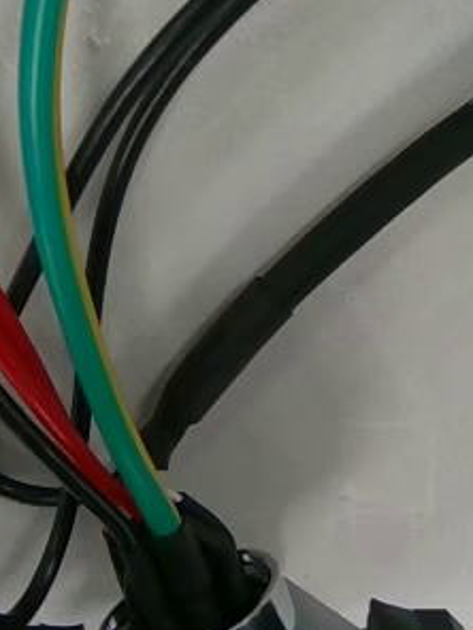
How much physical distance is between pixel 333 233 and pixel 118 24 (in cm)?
3.1

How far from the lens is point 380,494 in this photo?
4.64 inches

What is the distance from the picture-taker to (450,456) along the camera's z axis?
11.7 centimetres

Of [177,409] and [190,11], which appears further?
[177,409]

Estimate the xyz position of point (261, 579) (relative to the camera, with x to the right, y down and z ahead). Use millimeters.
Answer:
(3, 30, 96)

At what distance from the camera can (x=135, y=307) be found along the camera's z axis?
0.301 feet

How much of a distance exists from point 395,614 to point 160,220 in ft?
0.166

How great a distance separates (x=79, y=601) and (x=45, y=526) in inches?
0.60

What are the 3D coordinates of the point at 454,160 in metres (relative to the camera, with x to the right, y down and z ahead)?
(0.023, -0.016, 0.088)

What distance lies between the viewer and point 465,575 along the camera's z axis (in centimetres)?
13.2

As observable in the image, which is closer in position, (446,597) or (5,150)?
(5,150)

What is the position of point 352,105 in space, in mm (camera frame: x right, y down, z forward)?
(12, -22, 85)

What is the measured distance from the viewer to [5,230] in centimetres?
8.3

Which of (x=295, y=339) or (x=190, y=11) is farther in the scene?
(x=295, y=339)

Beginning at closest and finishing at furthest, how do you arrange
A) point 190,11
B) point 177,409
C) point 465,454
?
point 190,11 < point 177,409 < point 465,454

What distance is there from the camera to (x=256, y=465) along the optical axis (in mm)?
109

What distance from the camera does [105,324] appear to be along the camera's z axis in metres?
0.092

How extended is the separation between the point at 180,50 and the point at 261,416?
48 millimetres

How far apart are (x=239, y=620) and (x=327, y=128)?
0.170ft

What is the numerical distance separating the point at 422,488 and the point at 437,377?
0.062 feet

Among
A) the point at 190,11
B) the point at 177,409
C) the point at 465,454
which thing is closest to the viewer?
the point at 190,11

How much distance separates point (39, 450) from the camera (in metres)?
0.083

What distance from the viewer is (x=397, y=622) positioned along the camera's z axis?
0.093 m
